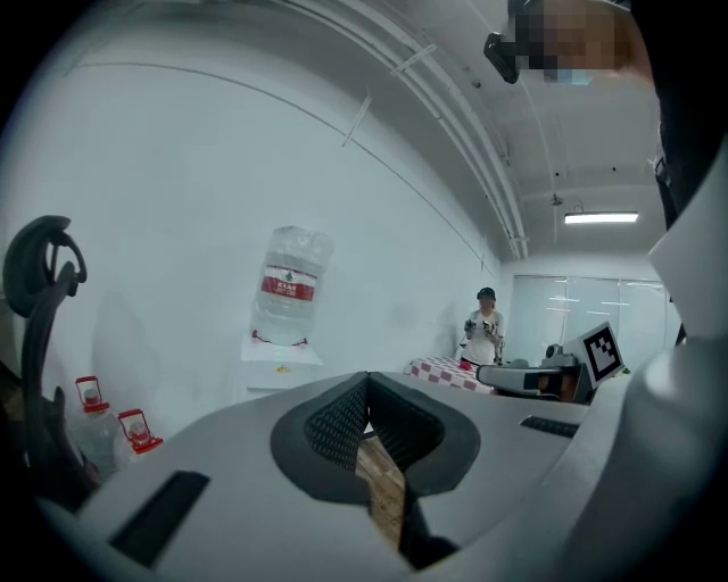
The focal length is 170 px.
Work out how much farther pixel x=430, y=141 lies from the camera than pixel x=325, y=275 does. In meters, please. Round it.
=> Approx. 0.5 metres
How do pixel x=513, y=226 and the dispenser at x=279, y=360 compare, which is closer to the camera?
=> The dispenser at x=279, y=360
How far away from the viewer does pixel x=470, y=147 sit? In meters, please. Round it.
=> Approx. 1.2 metres
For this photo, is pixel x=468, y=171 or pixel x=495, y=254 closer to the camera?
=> Pixel x=468, y=171
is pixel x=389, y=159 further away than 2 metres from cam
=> No
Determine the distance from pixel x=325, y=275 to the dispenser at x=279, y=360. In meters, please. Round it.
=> Approx. 0.5 metres
